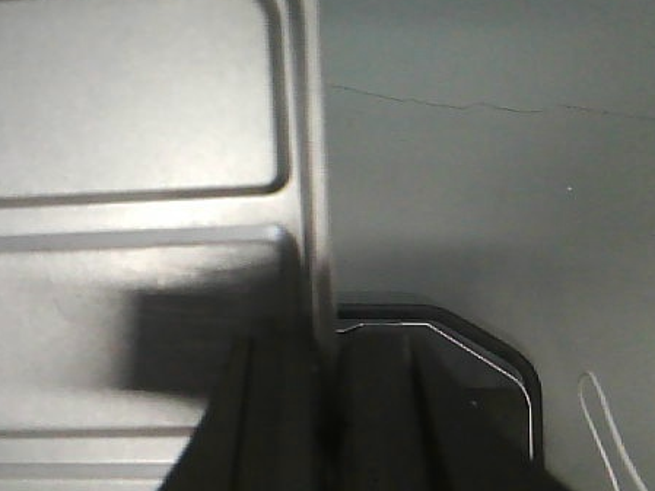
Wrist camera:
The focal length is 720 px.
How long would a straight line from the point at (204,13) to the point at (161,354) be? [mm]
63

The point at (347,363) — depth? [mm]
113

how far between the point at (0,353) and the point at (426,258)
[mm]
898

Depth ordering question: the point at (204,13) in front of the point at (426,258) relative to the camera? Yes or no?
yes

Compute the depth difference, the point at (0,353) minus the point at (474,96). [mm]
-793

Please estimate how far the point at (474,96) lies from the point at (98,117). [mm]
855

